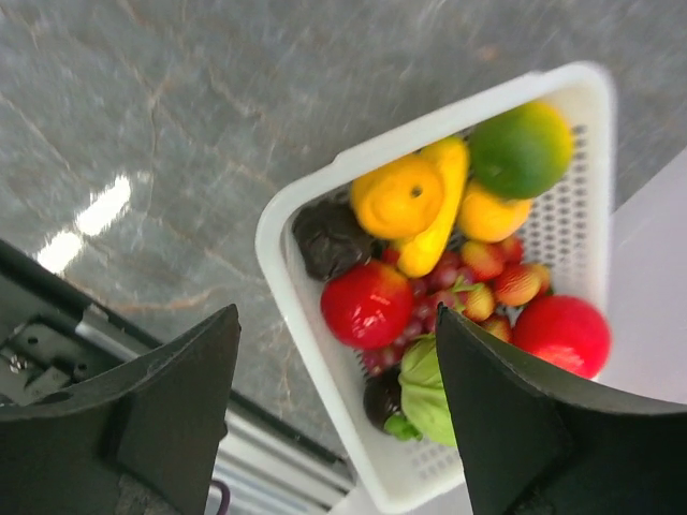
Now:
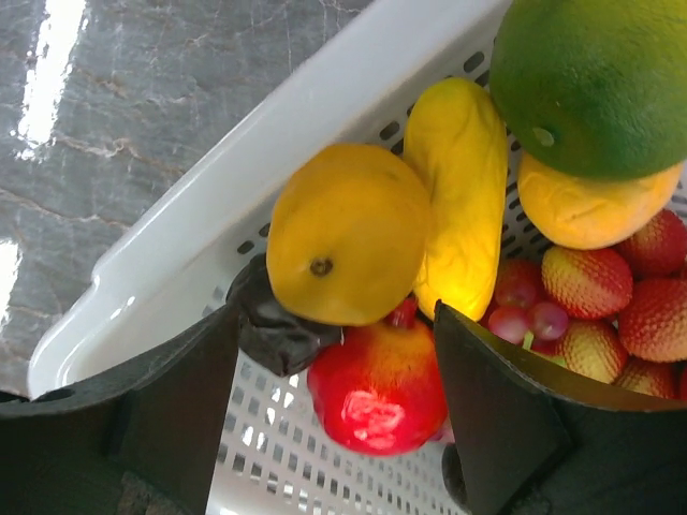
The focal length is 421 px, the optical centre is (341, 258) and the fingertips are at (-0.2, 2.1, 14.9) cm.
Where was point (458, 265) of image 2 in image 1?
[433, 233]
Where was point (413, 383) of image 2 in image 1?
[399, 297]
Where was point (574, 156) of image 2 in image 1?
[504, 181]
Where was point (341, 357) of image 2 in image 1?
[363, 274]
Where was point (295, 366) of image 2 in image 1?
[336, 272]
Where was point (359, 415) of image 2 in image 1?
[366, 311]
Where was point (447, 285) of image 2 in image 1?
[424, 244]
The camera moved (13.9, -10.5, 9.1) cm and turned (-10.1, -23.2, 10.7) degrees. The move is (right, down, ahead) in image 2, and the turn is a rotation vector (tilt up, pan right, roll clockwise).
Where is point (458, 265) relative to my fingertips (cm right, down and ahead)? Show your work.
Same point in image 1: (433, 233)
Lens distortion: small
Corrected for the turn = (433, 233) rotated by (10.1, 23.2, -10.7) degrees = (632, 104)
Disparity in x = 632 - 458 = 174 px
Pixels from centre = 632 - 341 = 291 px
Depth = (focal length * move right - pixels from centre * move ahead) / disparity = (421 * 13.9 - 291 * 9.1) / 174 = (5851.9 - 2648.1) / 174 = 3203.8 / 174 = 18.4 cm
Right of the camera = (x - centre x) * depth / focal length = (458 - 341) * 18.4 / 421 = 5.1 cm
Down from the camera = (y - centre y) * depth / focal length = (265 - 258) * 18.4 / 421 = 0.3 cm
From the fingertips = (right, down, depth) - fingertips = (5.1, 0.3, 18.4) - (-0.2, 2.1, 14.9) = (5.3, -1.8, 3.5) cm
Is that point where the fingertips would close? no
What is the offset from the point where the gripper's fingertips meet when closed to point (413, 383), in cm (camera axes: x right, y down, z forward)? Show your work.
Same point in image 1: (399, 297)
Lens distortion: small
Corrected for the turn = (399, 297) rotated by (10.1, 23.2, -10.7) degrees = (594, 191)
Disparity in y = 191 - 383 = -192 px
Pixels from centre = 191 - 258 = -67 px
Depth = (focal length * move down - pixels from centre * move ahead) / disparity = (421 * (-10.5) - (-67) * 9.1) / (-192) = (-4420.5 - (-609.7)) / (-192) = -3810.8 / (-192) = 19.8 cm
Right of the camera = (x - centre x) * depth / focal length = (413 - 341) * 19.8 / 421 = 3.4 cm
Down from the camera = (y - centre y) * depth / focal length = (383 - 258) * 19.8 / 421 = 5.9 cm
From the fingertips = (right, down, depth) - fingertips = (3.4, 5.9, 19.8) - (-0.2, 2.1, 14.9) = (3.6, 3.8, 4.9) cm
Is that point where the fingertips would close? no
